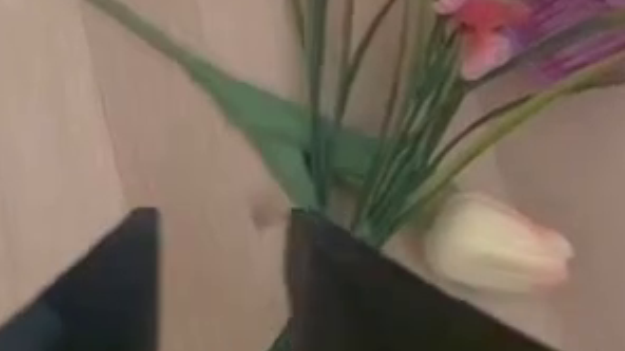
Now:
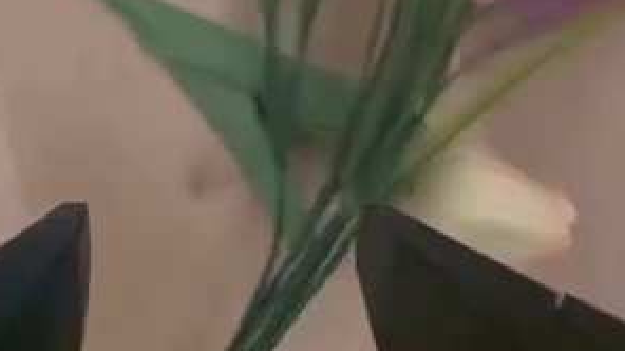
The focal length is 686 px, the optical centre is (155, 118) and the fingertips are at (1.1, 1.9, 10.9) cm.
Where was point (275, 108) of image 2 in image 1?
[318, 159]
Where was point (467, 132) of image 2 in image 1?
[462, 177]
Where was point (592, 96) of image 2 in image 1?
[599, 149]
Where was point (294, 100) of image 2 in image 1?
[331, 152]
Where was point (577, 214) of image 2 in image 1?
[574, 250]
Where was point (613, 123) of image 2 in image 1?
[619, 173]
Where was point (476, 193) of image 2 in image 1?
[480, 230]
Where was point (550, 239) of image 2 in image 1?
[547, 271]
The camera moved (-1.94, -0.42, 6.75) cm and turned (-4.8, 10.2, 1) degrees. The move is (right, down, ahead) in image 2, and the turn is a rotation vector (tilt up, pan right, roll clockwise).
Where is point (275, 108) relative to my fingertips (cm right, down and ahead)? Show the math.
In image 1: (318, 159)
Lens distortion: small
With the camera's turn undone = (318, 159) rotated by (4.8, -10.2, -1) degrees = (193, 99)
Disparity in x = 193 - 275 = -82 px
Pixels from centre = 193 - 155 = 38 px
Depth = (focal length · move right - pixels from centre · move ahead) / disparity = (686 · (-1.94) - 38 · 6.75) / (-82) = (-1330.84 - 256.5) / (-82) = -1587.34 / (-82) = 19.4 cm
Right of the camera = (x - centre x) · depth / focal length = (275 - 155) · 19.4 / 686 = 3.4 cm
Down from the camera = (y - centre y) · depth / focal length = (108 - 118) · 19.4 / 686 = -0.3 cm
Offset = (right, down, depth) - fingertips = (3.4, -0.3, 19.4) - (1.1, 1.9, 10.9) = (2.3, -2.2, 8.5) cm
Is that point where the fingertips would close? no
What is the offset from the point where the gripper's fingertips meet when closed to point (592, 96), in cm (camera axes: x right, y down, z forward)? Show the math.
In image 1: (599, 149)
Lens distortion: small
With the camera's turn undone = (599, 149) rotated by (4.8, -10.2, -1) degrees = (442, 85)
Disparity in x = 442 - 592 = -150 px
Pixels from centre = 442 - 155 = 287 px
Depth = (focal length · move right - pixels from centre · move ahead) / disparity = (686 · (-1.94) - 287 · 6.75) / (-150) = (-1330.84 - 1937.25) / (-150) = -3268.09 / (-150) = 21.8 cm
Right of the camera = (x - centre x) · depth / focal length = (592 - 155) · 21.8 / 686 = 13.9 cm
Down from the camera = (y - centre y) · depth / focal length = (96 - 118) · 21.8 / 686 = -0.7 cm
Offset = (right, down, depth) - fingertips = (13.9, -0.7, 21.8) - (1.1, 1.9, 10.9) = (12.8, -2.6, 10.9) cm
Is that point where the fingertips would close? no
